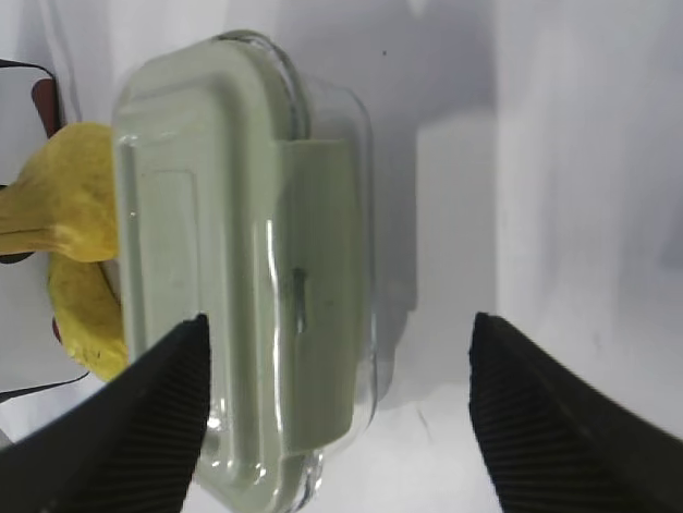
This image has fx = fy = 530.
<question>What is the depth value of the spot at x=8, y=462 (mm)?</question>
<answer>It's roughly 68 mm from the lens.</answer>
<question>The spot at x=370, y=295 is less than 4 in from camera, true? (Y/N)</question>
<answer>N.</answer>
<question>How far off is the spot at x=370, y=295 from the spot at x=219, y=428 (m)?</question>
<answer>The distance is about 0.067 m.</answer>
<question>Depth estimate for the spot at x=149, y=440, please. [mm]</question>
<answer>86 mm from the camera.</answer>
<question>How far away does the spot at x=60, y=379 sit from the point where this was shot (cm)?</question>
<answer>It's about 39.2 cm away.</answer>
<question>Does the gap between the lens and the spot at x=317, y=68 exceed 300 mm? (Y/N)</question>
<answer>N.</answer>
